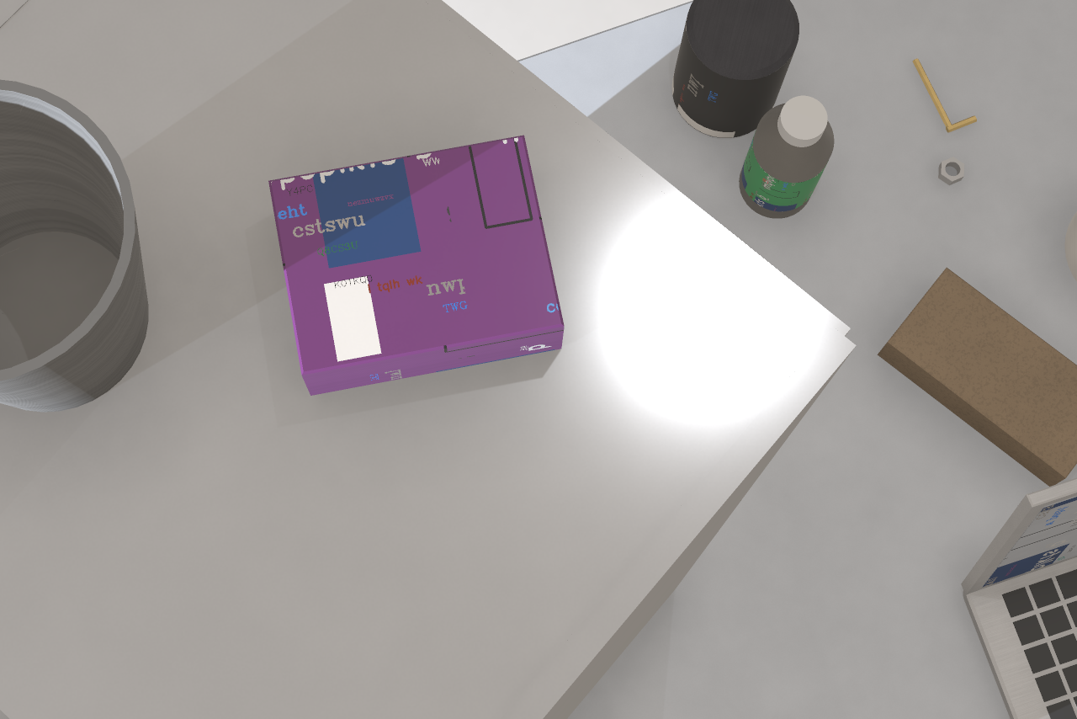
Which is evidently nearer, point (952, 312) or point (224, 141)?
point (224, 141)

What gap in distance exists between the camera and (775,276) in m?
0.579

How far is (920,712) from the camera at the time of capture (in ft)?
3.794

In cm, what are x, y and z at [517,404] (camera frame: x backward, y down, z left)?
(-56.6, 1.4, 0.7)

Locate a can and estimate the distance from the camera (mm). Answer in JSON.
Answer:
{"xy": [733, 63], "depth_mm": 1150}

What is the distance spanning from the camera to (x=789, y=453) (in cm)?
119.8

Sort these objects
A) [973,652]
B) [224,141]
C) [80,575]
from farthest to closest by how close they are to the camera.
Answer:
1. [973,652]
2. [224,141]
3. [80,575]

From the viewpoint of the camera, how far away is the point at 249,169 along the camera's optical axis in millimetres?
584

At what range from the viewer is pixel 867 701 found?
1157 millimetres

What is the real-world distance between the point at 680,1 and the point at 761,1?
3.420ft

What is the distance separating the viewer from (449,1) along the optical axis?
2.176m

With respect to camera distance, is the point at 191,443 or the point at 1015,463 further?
the point at 1015,463

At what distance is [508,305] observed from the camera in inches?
21.46

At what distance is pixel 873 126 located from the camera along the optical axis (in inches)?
49.56

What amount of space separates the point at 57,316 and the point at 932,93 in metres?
0.837

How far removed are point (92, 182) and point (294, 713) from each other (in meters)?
0.171

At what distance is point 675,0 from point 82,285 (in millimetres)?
1696

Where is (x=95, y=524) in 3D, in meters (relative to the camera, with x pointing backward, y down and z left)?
(-0.554, 0.051, 0.138)

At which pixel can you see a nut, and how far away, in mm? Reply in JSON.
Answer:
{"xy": [956, 166], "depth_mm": 1248}
